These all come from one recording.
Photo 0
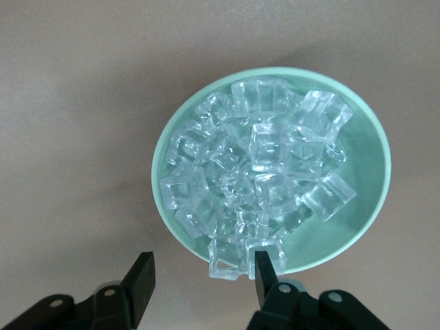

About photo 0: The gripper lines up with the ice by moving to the right.
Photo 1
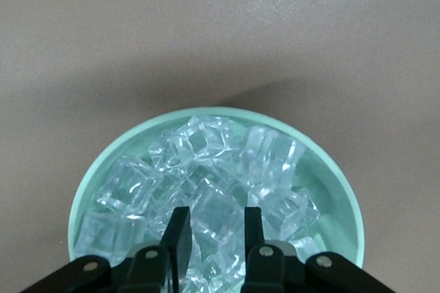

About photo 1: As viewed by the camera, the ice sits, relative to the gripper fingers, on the left.
